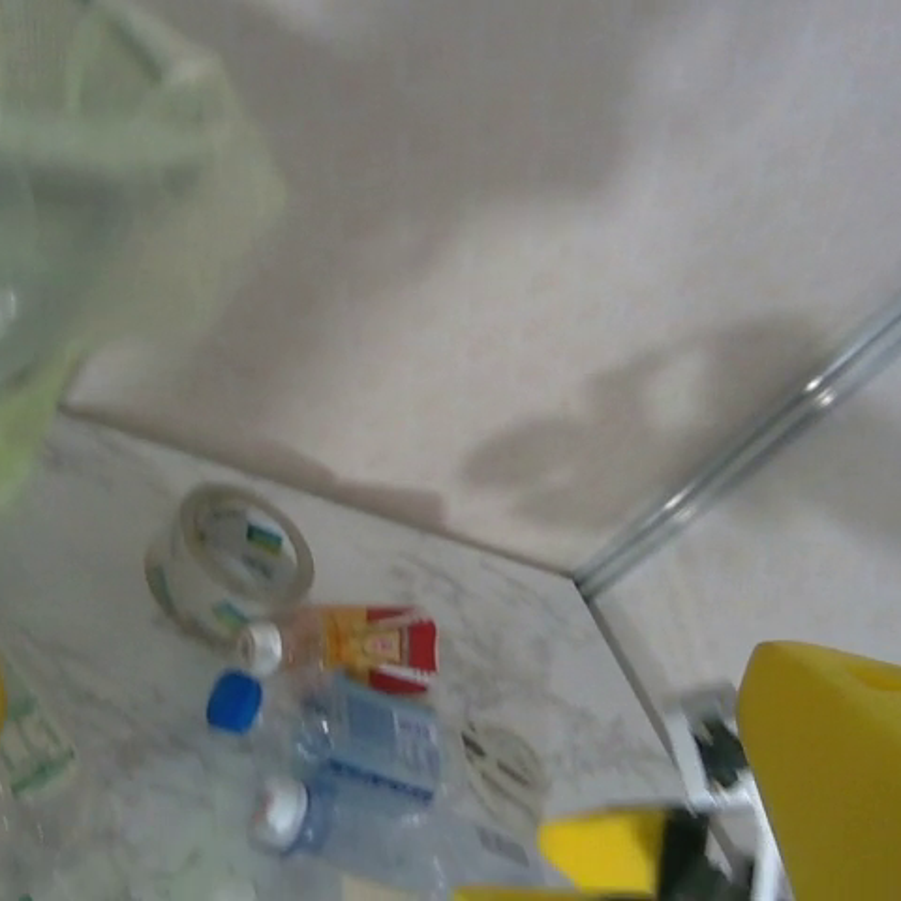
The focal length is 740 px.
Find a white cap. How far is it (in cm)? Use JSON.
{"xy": [282, 798], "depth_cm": 36.8}
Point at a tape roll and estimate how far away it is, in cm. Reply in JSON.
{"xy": [207, 564], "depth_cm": 44.6}
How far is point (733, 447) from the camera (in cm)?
79.7
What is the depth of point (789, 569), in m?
0.74
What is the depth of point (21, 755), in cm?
28.8
